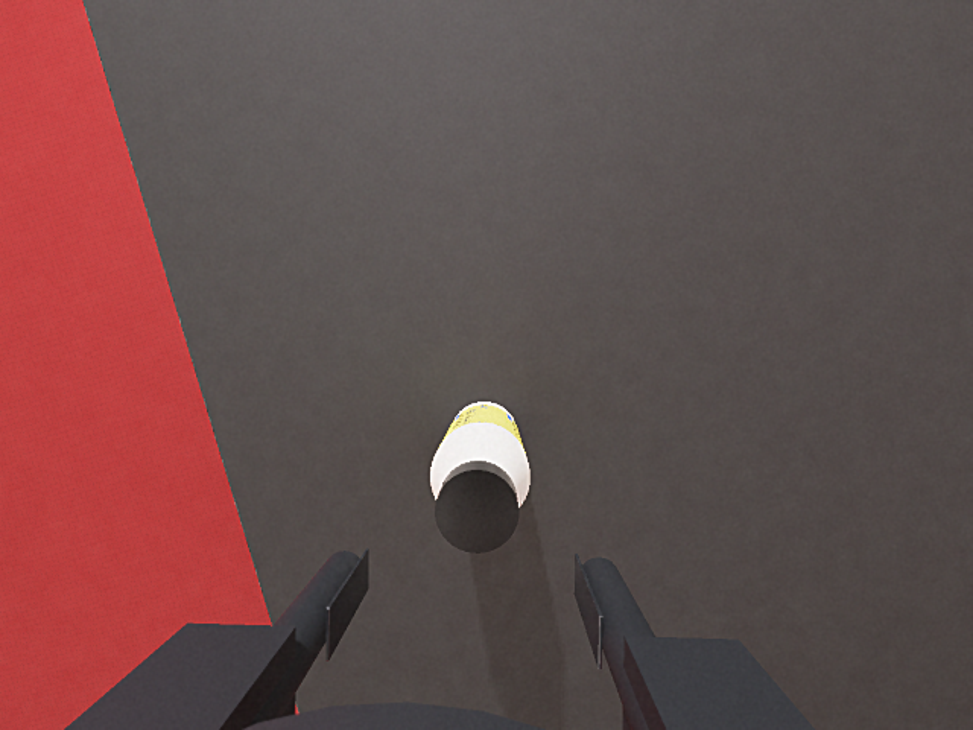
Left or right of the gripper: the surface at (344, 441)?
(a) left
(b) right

(a)

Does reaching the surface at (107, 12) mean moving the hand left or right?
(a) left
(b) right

(a)

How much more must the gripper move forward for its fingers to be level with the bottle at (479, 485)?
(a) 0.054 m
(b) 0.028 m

(b)

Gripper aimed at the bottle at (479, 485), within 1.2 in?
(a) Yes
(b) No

(a)

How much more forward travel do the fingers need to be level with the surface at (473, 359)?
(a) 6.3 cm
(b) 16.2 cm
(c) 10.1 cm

(b)

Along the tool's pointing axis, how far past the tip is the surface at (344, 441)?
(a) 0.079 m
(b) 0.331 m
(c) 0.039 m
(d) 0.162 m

(d)

